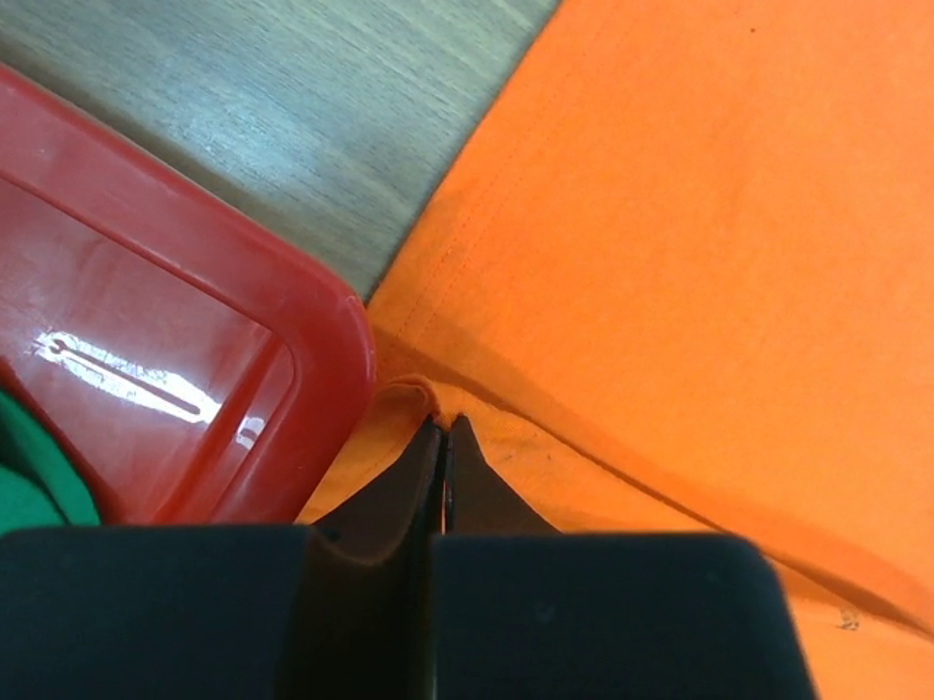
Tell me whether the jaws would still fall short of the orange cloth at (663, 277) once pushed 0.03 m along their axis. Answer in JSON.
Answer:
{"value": true}
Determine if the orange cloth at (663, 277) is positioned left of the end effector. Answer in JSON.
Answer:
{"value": false}
